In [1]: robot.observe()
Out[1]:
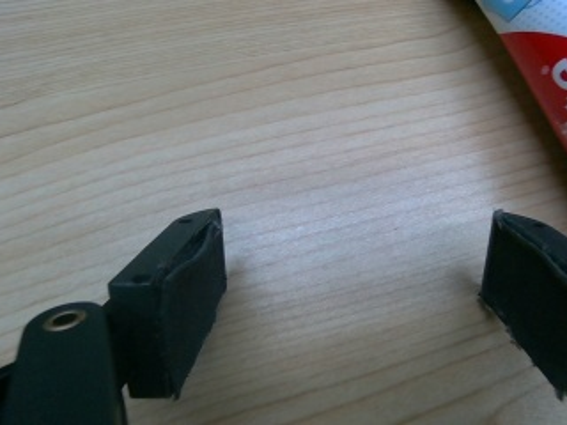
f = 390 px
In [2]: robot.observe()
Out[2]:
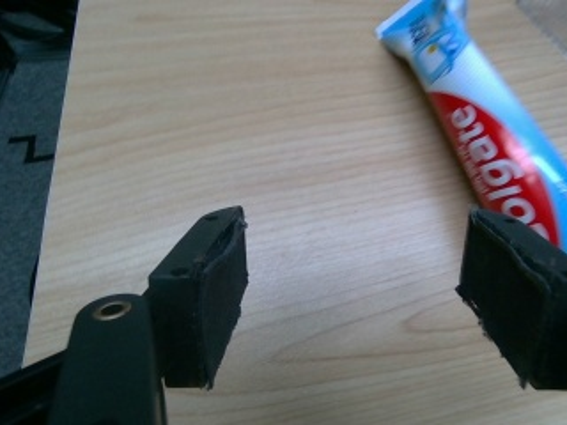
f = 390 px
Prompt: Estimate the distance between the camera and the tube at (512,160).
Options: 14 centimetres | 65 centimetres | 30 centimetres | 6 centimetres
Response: 14 centimetres

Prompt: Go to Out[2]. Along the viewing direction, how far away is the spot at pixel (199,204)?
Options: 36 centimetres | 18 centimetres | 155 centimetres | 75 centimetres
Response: 18 centimetres

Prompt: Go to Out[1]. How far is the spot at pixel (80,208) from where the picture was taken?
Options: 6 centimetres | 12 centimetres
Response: 12 centimetres

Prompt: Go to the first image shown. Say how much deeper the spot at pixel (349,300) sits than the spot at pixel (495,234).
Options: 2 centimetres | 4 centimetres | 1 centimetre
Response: 2 centimetres

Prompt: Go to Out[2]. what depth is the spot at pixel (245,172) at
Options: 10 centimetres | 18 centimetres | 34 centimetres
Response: 18 centimetres

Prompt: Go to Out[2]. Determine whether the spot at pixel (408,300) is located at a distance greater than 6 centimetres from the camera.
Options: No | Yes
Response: Yes

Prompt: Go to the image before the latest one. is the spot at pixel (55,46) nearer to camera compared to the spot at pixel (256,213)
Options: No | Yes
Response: No

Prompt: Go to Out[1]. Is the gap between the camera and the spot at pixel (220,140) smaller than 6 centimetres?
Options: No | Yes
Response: No

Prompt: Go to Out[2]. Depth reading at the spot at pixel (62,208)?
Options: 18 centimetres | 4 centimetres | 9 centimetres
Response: 18 centimetres

